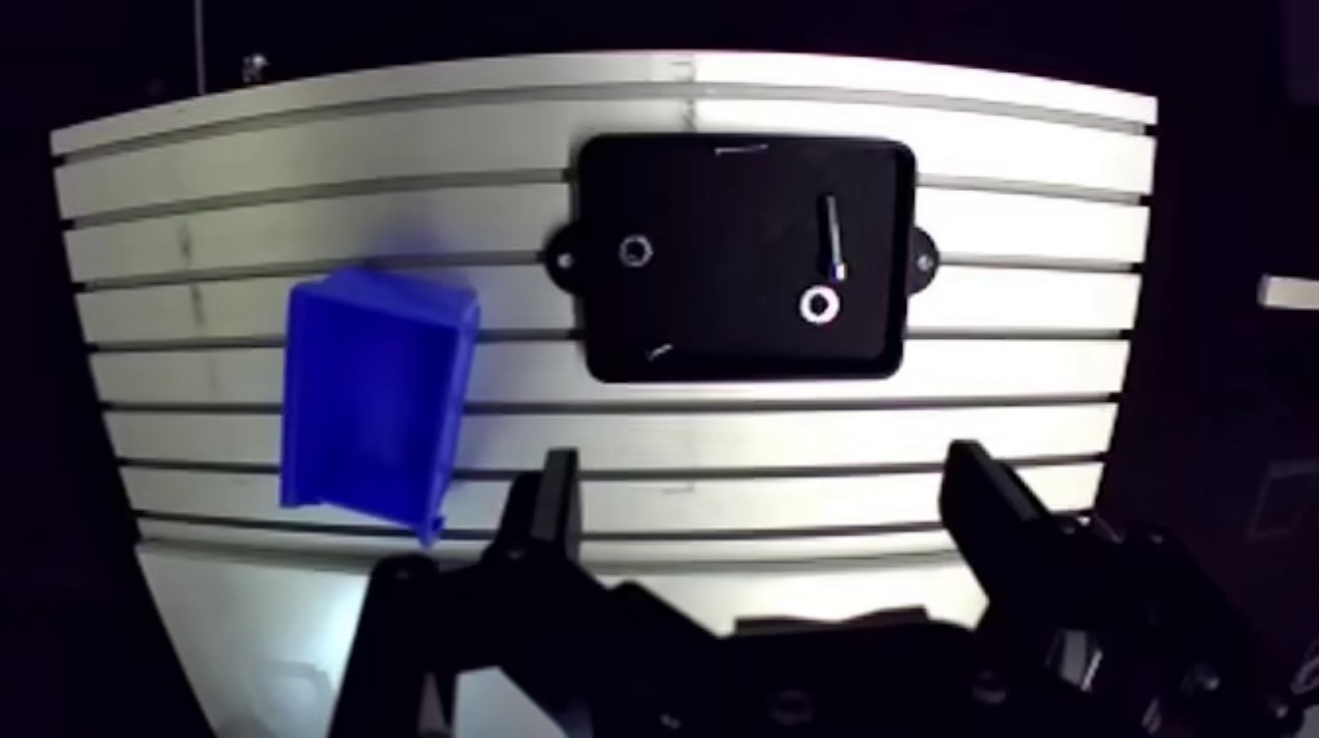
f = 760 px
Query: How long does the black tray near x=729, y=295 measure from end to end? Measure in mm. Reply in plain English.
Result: The length of the black tray near x=729, y=295 is about 242 millimeters.
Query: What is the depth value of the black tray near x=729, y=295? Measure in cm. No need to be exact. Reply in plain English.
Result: The distance from the camera to the black tray near x=729, y=295 is 46 centimeters.
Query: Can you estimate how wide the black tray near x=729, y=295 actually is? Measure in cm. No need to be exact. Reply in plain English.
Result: Edge to edge, the black tray near x=729, y=295 spans 15 centimeters.
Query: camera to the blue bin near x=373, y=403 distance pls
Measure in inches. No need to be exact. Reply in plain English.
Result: In camera coordinates, the blue bin near x=373, y=403 has a depth of 19 inches.
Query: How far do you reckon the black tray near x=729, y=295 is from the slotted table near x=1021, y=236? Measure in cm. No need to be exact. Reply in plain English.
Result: The black tray near x=729, y=295 and the slotted table near x=1021, y=236 sit about 20 centimeters from each other.
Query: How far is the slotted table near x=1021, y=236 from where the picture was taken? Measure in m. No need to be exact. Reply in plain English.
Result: Along the camera's viewing axis, the slotted table near x=1021, y=236 is 0.44 meters out.
